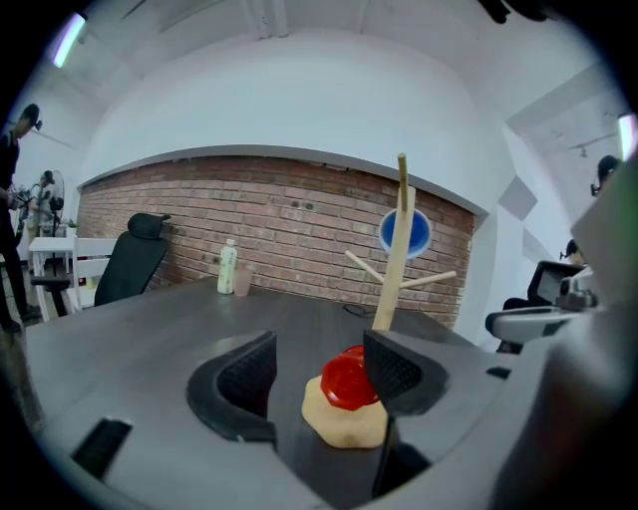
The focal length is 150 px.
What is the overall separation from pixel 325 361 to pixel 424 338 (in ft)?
1.302

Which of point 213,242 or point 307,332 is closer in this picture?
point 307,332

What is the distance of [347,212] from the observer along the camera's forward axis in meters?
0.733

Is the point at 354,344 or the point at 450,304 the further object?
the point at 450,304

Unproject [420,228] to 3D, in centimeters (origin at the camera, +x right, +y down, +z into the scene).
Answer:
(13.7, -3.7, 18.3)

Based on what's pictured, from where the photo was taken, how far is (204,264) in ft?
2.397

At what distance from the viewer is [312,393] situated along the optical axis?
0.646 feet

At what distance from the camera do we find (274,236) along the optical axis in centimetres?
73.1

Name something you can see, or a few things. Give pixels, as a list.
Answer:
- red cup (349, 381)

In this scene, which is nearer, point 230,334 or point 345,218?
point 230,334

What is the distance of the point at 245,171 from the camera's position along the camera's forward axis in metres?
0.716

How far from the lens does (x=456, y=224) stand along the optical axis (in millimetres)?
742

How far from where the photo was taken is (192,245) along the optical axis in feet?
2.384

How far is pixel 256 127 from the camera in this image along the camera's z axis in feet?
1.885

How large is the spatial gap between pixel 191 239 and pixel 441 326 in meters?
1.397

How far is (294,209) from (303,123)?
17.08 inches

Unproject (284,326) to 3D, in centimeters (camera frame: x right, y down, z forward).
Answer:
(-11.0, 21.8, 42.8)

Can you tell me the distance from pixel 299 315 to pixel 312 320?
0.054 m
